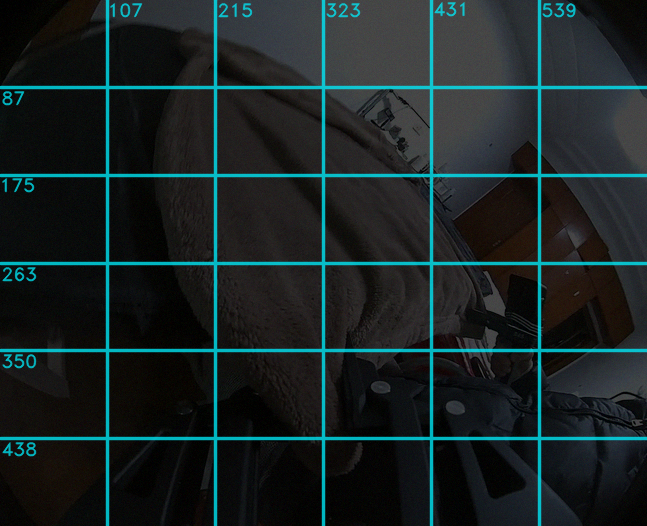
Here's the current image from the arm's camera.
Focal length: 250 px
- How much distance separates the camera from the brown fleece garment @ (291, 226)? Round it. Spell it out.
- thirteen centimetres
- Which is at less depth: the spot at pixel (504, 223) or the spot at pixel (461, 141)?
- the spot at pixel (461, 141)
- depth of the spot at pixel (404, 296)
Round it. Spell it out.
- sixteen centimetres
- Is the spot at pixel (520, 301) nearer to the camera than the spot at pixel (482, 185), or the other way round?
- the spot at pixel (520, 301)
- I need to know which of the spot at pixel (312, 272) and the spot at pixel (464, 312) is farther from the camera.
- the spot at pixel (464, 312)
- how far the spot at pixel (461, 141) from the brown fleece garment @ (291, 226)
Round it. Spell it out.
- three hundred twenty-four centimetres
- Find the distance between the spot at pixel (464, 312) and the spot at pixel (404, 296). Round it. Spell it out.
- nineteen centimetres
